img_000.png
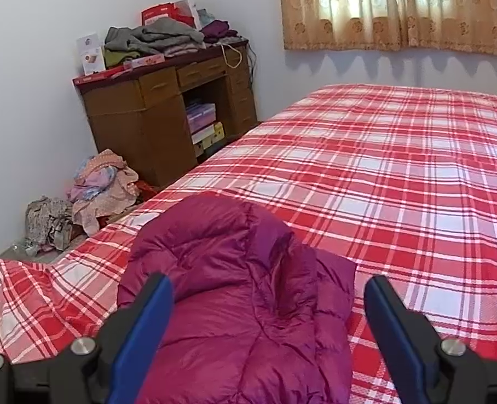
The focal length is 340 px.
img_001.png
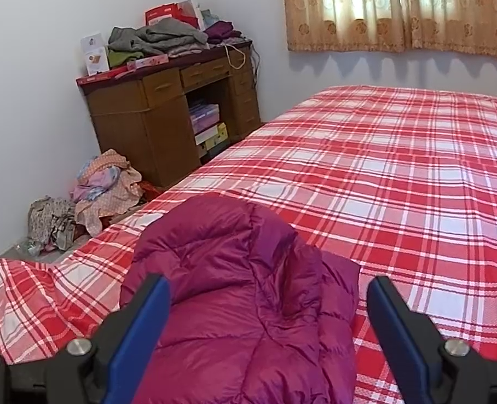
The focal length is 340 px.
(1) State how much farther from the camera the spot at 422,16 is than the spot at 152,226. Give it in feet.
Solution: About 4.1 ft.
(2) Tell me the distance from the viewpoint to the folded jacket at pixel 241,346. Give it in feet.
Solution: About 0.8 ft.
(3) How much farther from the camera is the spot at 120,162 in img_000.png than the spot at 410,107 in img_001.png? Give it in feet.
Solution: 2.8 ft.
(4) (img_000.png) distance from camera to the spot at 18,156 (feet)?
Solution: About 5.2 ft.
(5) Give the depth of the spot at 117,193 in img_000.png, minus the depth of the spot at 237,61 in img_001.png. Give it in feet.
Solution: -1.6 ft.
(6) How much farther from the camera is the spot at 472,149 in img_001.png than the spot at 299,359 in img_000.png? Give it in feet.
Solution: 1.4 ft.
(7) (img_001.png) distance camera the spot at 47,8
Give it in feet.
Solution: About 4.9 ft.
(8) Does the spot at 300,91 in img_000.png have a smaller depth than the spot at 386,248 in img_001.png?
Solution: Nope.
